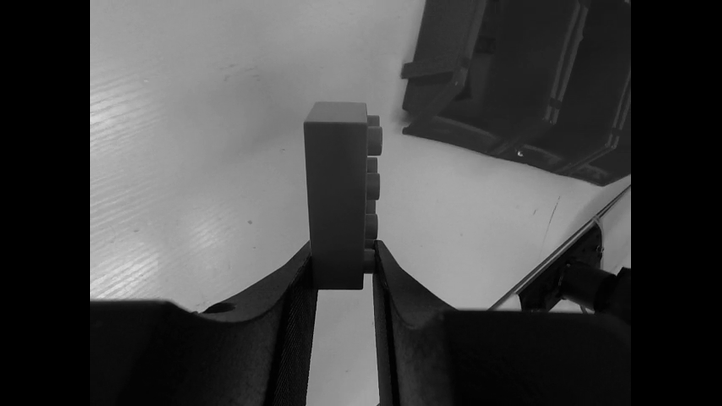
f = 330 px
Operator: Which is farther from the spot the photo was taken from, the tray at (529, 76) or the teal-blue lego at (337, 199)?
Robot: The tray.
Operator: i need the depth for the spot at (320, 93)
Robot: Roughly 0.272 m.
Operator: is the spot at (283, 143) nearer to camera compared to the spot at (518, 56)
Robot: Yes.
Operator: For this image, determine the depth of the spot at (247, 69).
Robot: Roughly 0.242 m.
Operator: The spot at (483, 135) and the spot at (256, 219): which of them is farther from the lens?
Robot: The spot at (483, 135).
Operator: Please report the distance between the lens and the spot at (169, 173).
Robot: Roughly 0.234 m.
